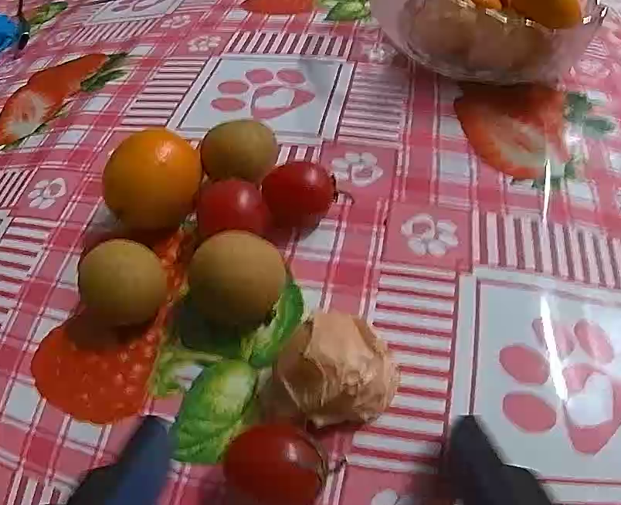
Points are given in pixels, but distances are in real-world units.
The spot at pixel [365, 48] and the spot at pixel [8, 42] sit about 285 mm from each other.
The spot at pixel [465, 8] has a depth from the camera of 176 mm.
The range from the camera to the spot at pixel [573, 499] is 103 mm.
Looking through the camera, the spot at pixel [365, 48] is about 237 mm away.
